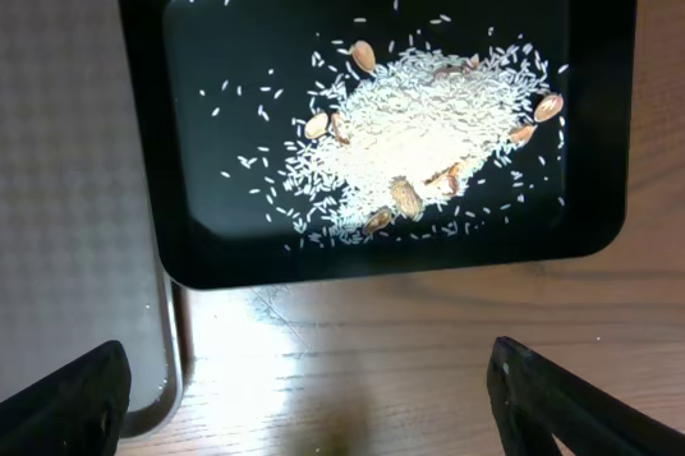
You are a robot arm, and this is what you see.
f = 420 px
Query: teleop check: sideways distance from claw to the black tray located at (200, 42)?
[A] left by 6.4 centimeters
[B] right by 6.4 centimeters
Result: A
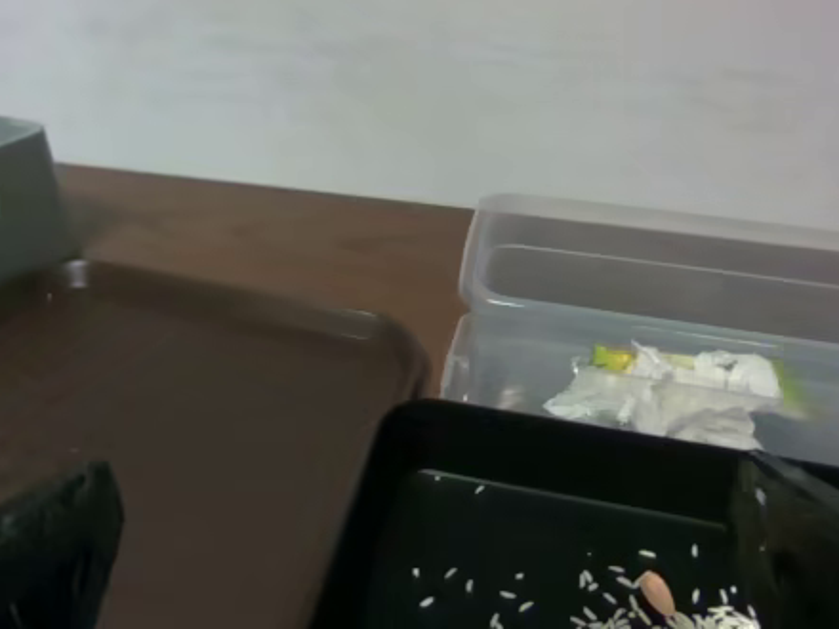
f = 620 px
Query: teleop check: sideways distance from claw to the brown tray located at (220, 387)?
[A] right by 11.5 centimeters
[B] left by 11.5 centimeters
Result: B
